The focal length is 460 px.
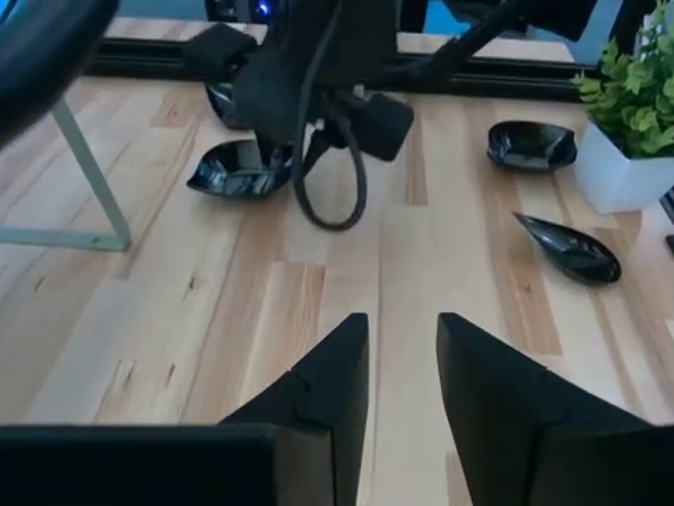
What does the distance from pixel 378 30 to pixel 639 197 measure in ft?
0.977

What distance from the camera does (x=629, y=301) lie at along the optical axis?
1.128ft

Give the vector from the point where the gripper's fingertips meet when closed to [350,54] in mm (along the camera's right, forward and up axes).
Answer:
(-9, 155, 135)

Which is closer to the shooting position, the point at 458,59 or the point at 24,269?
the point at 24,269

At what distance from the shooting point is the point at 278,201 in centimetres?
42.6

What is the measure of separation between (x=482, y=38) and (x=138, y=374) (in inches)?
19.56

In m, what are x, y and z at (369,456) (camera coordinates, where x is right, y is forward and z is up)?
(0.020, 0.270, -0.122)

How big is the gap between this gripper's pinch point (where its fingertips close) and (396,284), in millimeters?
252

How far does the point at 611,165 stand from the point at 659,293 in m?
0.115

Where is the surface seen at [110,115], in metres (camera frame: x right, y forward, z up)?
(-0.256, 0.529, 0.155)

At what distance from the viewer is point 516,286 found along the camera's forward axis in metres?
0.356

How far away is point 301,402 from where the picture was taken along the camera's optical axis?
6.4 centimetres

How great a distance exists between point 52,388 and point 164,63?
0.433 m

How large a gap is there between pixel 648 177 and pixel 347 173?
26.9cm

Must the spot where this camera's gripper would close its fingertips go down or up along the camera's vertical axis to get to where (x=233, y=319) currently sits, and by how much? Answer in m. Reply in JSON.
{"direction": "down", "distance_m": 0.029}

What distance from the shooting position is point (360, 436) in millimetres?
85

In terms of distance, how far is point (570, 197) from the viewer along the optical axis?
0.429 m

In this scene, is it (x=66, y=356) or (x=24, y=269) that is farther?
(x=24, y=269)

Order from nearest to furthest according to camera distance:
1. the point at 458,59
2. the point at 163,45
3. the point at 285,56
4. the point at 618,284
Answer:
the point at 285,56, the point at 618,284, the point at 458,59, the point at 163,45

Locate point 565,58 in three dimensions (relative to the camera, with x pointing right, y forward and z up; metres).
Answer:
(0.328, 0.632, 0.279)

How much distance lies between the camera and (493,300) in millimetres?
347

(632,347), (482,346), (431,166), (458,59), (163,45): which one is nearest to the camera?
(482,346)

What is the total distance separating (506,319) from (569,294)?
0.062 m

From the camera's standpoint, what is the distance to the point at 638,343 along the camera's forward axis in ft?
1.043

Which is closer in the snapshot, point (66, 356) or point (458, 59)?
point (66, 356)

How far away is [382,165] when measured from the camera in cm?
46.5

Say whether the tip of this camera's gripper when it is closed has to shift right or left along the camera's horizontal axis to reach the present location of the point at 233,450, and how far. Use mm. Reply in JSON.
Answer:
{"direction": "left", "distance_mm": 25}
